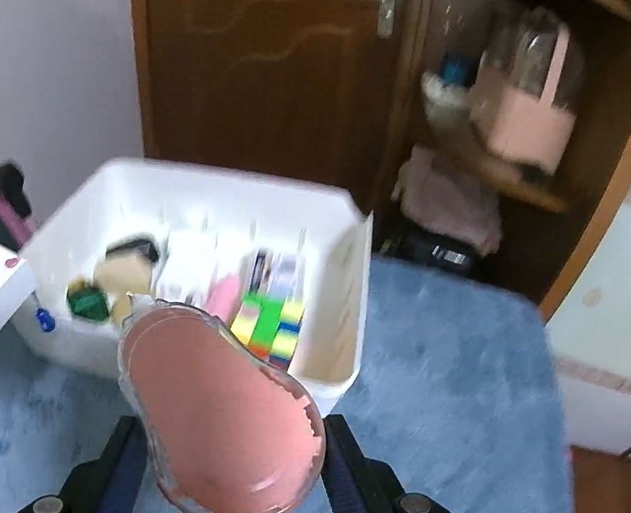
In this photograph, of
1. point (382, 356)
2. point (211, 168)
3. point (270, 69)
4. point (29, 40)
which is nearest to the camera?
point (382, 356)

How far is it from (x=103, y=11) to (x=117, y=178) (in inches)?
35.02

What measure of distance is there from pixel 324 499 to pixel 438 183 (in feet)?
3.061

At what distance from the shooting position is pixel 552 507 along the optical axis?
289 mm

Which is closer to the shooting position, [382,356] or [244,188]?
[382,356]

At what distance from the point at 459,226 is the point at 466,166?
11.67 inches

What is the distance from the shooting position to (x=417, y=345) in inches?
16.19

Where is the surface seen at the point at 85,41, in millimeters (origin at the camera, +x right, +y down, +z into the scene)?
(-597, -638, 923)

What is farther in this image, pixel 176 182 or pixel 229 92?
pixel 229 92

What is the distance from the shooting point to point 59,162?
0.965 meters

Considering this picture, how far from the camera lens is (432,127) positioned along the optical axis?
820mm

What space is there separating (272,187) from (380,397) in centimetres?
24.2

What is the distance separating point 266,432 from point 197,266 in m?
0.330

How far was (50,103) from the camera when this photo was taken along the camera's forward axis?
86.1 cm

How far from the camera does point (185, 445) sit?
9.3 centimetres

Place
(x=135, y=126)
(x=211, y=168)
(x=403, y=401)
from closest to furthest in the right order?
(x=403, y=401)
(x=135, y=126)
(x=211, y=168)

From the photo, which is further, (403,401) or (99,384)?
(403,401)

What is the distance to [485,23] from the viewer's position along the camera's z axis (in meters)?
0.970

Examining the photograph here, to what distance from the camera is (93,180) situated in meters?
0.412

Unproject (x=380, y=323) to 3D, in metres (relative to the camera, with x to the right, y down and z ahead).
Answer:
(0.069, 0.068, 0.427)

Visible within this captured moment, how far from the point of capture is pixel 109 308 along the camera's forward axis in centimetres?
36.4

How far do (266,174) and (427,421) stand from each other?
1216 millimetres

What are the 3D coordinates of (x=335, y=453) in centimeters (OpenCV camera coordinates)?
(0.7, 4.9, 9.7)
